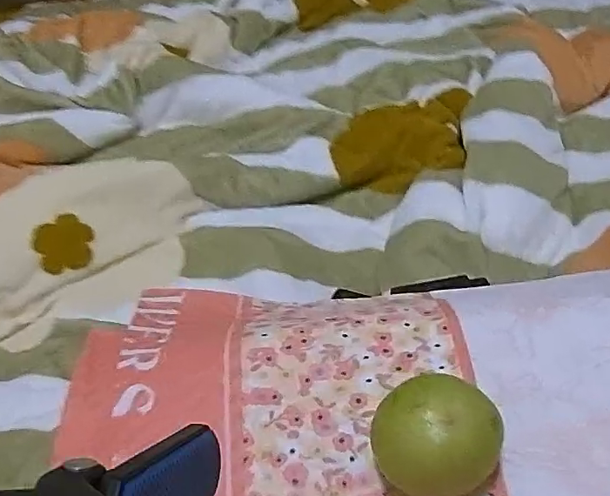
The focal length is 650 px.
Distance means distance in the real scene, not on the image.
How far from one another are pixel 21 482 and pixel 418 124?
554mm

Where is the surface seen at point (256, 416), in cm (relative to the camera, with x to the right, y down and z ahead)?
(-2.3, 7.6, 28.9)

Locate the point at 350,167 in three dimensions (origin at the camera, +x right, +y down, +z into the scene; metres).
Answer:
(0.048, -0.088, 0.707)

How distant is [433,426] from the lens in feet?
0.758

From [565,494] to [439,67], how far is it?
2.346 ft

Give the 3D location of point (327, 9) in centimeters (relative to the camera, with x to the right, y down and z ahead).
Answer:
(2.7, -40.1, 104.4)

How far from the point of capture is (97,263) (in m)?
0.637

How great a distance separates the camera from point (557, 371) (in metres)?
0.292

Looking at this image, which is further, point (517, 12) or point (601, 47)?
point (517, 12)

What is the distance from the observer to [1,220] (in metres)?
0.642

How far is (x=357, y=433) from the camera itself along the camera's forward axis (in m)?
0.278

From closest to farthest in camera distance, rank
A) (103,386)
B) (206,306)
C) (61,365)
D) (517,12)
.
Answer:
(103,386), (206,306), (61,365), (517,12)

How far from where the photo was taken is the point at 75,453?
26.8 cm

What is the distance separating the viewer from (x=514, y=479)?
25.4cm

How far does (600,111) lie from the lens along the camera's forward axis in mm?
810

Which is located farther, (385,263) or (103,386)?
(385,263)

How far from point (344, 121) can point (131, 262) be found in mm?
310

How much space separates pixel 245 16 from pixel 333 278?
1.894 ft

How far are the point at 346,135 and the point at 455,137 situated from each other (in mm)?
126

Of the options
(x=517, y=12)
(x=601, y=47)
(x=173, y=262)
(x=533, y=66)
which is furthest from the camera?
(x=517, y=12)

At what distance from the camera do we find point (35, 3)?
116.7 cm

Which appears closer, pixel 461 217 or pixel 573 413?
pixel 573 413

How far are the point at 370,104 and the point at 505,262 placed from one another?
335 millimetres
